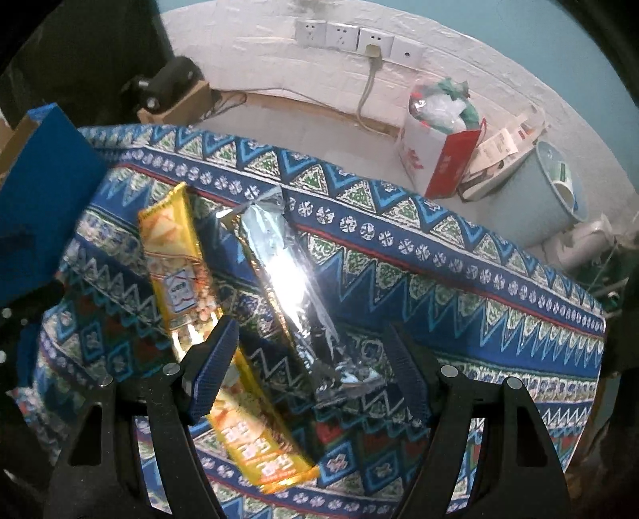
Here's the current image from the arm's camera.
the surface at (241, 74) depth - 25.0 inches
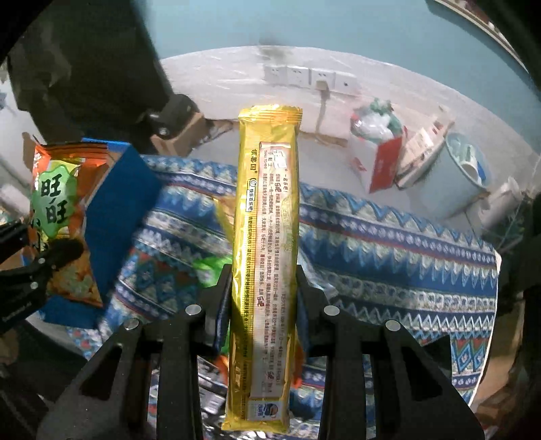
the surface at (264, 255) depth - 3.8 inches
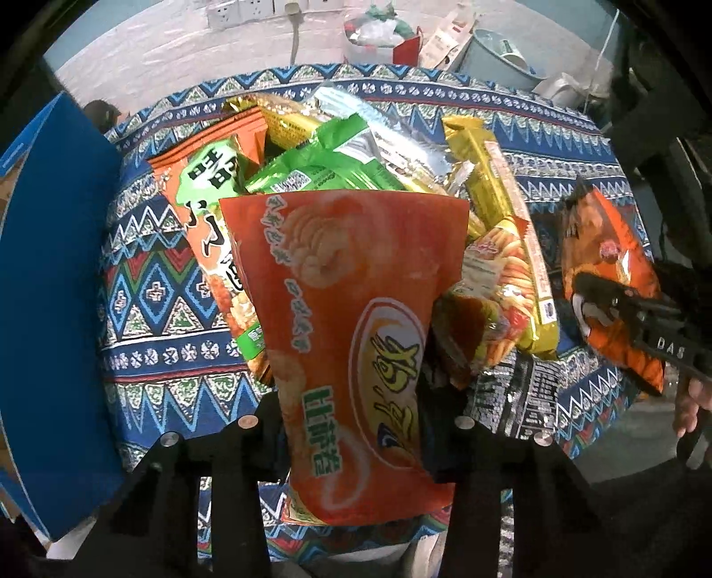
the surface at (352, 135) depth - 5.0 inches
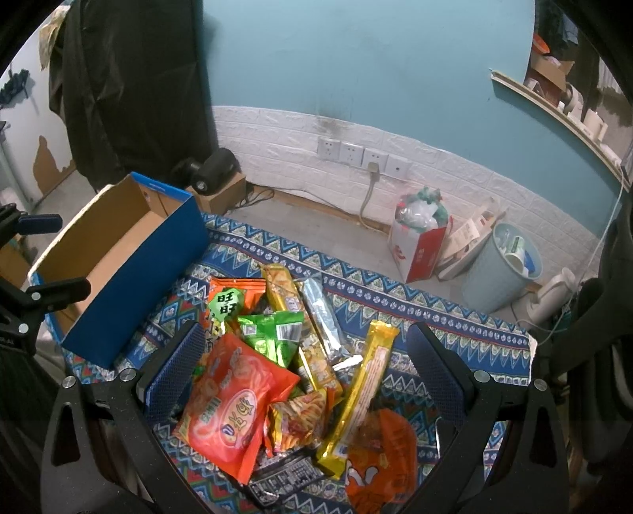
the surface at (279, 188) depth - 41.8 inches
